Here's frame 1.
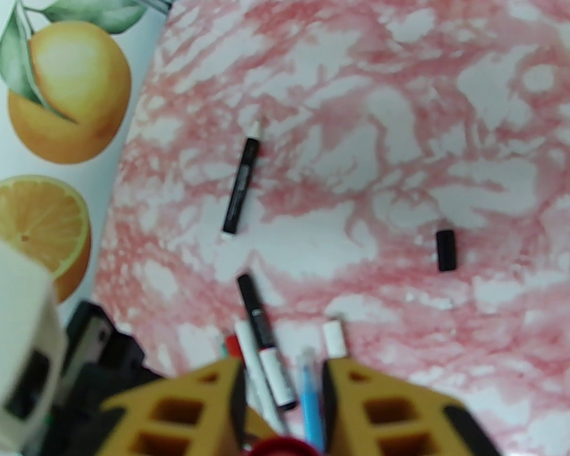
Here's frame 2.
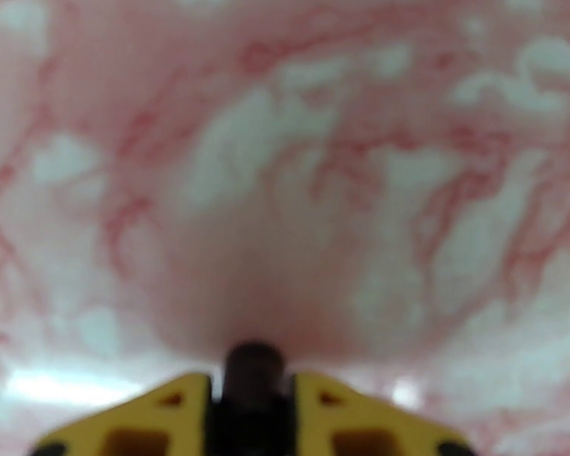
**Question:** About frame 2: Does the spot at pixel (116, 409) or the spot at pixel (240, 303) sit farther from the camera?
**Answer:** spot at pixel (240, 303)

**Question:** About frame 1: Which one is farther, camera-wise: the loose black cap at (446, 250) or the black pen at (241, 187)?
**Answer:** black pen

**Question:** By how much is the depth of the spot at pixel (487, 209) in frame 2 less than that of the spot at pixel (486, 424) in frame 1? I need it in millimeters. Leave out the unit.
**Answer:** 112

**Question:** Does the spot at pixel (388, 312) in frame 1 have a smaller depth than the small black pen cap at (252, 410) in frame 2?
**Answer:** No

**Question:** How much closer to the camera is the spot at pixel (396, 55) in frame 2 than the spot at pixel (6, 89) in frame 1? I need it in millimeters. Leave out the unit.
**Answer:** 385

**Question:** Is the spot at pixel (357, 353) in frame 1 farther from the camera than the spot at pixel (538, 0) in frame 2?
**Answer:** Yes

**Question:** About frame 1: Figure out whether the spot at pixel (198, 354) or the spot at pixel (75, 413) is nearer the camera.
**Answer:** spot at pixel (75, 413)

